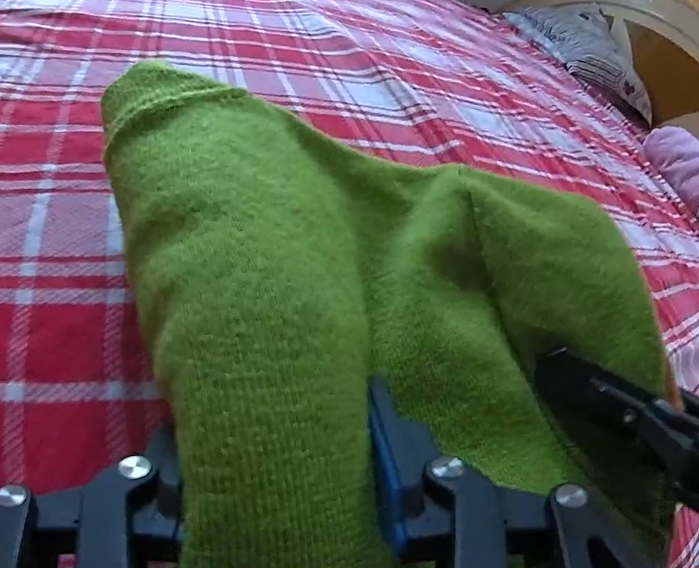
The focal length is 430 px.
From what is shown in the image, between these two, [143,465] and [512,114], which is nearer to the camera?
[143,465]

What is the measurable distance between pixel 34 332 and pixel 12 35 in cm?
29.3

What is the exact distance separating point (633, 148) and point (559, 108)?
291 millimetres

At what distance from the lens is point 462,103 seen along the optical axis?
43.3 cm

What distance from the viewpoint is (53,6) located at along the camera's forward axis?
0.278 metres

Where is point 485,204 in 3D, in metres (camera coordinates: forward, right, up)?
(0.176, 0.059, 0.034)

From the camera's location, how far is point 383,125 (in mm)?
320

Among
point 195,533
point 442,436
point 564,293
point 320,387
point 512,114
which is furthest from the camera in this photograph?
point 512,114

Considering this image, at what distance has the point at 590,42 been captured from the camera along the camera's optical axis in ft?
3.545

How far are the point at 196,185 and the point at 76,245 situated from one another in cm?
7.7

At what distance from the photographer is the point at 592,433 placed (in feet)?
0.445

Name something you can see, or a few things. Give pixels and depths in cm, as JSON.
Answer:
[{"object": "green knitted sweater", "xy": [303, 291], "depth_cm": 10.0}]

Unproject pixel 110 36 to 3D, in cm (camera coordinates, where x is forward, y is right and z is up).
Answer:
(27.2, -19.3, 21.1)

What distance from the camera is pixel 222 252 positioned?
0.100m

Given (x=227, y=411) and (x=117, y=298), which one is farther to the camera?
(x=117, y=298)

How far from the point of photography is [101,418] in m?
0.116

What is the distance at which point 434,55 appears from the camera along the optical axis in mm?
529

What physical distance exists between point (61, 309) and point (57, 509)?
0.093 metres
